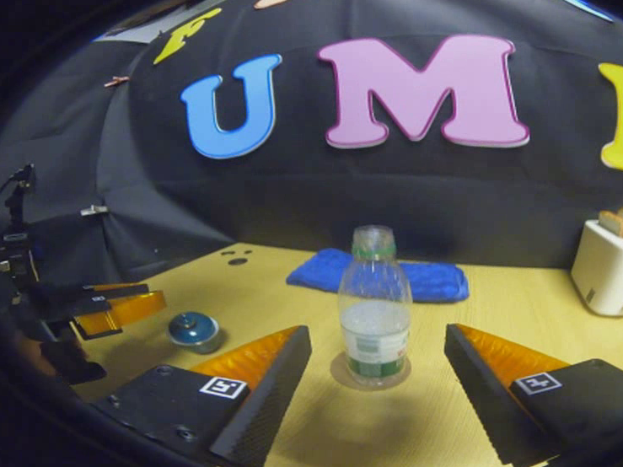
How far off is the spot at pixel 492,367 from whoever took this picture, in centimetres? 7.7 cm.
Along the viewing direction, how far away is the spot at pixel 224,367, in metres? 0.098 m.
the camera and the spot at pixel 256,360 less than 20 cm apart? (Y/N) Y.
